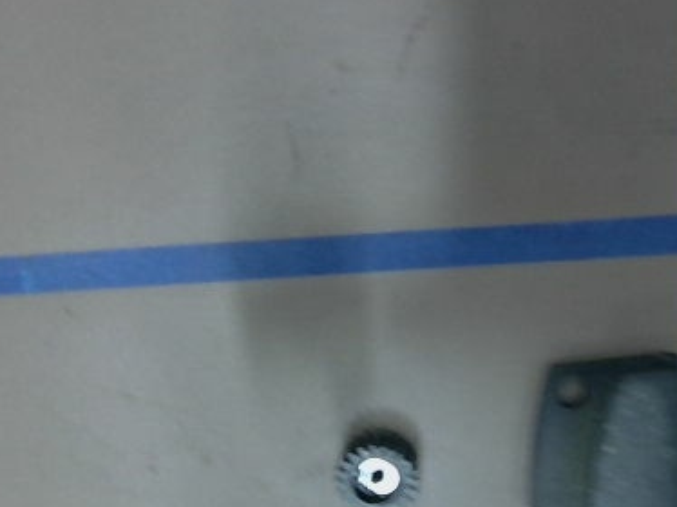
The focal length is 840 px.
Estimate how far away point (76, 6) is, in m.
0.209
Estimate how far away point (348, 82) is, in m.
0.213
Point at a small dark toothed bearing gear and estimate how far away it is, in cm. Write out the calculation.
Location: (381, 464)
Edges: (337, 474), (417, 474)
Span in pixels = 417 − 337 = 80 px
Physical span ≈ 2.3 cm
Distance from the camera = focal length × physical span ÷ span in pixels = 840 × 2.3 ÷ 80 = 24.1 cm
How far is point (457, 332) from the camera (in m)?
0.231
